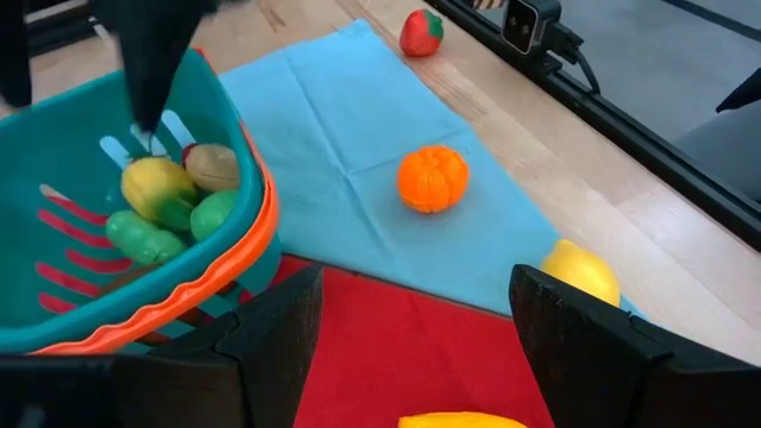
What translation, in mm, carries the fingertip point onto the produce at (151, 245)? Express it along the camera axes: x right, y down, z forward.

(-178, 0, 167)

